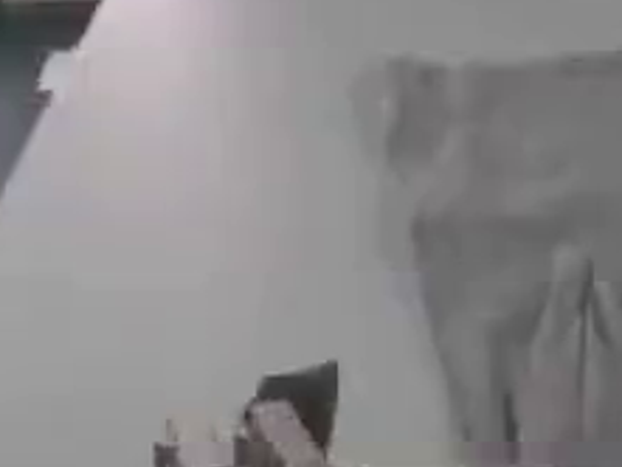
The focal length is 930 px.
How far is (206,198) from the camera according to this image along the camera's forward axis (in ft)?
1.296

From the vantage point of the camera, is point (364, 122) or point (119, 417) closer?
point (119, 417)

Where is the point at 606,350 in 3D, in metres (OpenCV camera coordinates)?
(0.100, 0.039, 0.306)

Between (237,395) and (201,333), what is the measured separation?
3.2 cm

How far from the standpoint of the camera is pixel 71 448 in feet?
1.000

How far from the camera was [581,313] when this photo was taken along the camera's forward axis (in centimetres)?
32.1

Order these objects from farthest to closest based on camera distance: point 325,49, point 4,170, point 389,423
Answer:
point 4,170 → point 325,49 → point 389,423

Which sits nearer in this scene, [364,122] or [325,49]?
[364,122]

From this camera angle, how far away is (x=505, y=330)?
0.319 m

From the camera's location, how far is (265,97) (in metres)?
0.449

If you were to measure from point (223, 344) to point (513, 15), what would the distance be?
0.858 feet

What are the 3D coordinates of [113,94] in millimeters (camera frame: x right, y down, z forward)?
(-94, -68, 465)

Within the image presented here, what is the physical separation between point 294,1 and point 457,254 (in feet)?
0.757

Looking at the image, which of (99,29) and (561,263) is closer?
(561,263)

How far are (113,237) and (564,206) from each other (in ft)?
0.589

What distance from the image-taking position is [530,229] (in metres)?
0.358

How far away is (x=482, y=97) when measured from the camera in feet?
1.411

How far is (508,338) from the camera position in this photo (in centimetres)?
31.7

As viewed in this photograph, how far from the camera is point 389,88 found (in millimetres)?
445

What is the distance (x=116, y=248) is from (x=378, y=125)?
0.128 metres

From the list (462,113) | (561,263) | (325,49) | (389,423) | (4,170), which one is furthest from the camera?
(4,170)

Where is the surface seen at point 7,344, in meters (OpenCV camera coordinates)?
(-0.104, 0.038, 0.344)

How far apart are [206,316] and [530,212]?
131 millimetres
